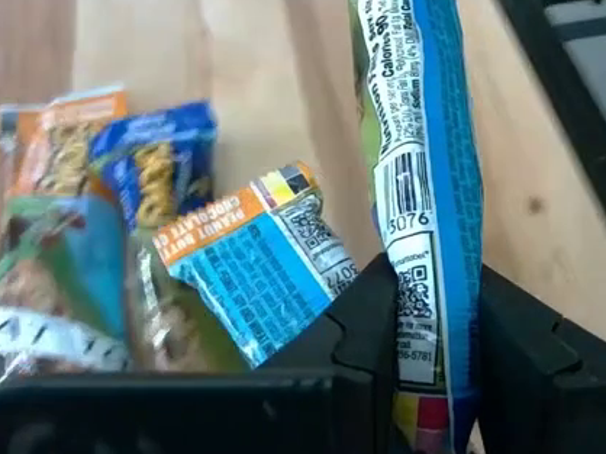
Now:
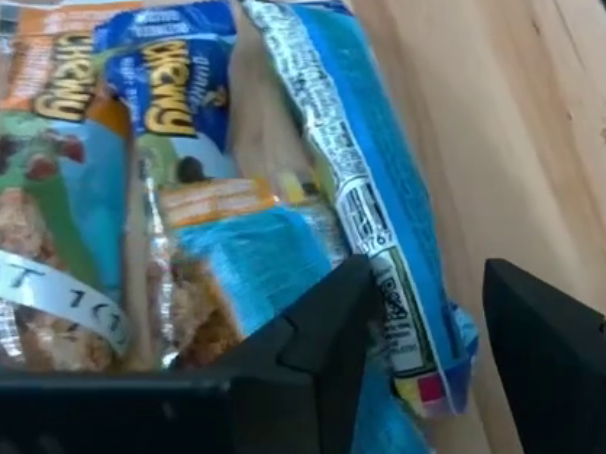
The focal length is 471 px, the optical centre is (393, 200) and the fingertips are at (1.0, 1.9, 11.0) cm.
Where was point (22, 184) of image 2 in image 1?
[34, 256]
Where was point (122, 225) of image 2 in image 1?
[123, 282]
